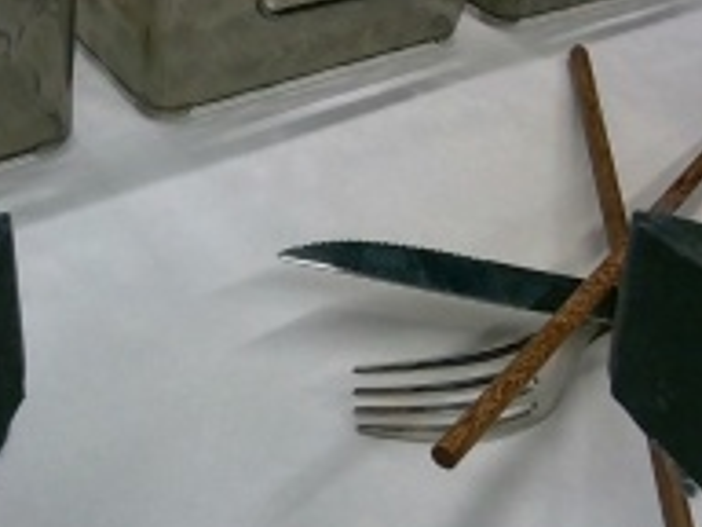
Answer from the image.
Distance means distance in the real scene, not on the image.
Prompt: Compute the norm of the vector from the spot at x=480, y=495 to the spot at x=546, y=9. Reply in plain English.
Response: Around 25.3 cm, point to point.

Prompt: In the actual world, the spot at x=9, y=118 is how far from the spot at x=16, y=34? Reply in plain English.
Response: About 2.6 cm, straight-line.

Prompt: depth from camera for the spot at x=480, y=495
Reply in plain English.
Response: Looks like 18.0 cm.

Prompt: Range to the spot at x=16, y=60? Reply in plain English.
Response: Looks like 19.4 cm.

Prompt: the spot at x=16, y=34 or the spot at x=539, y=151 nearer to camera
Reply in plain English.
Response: It's the spot at x=16, y=34.

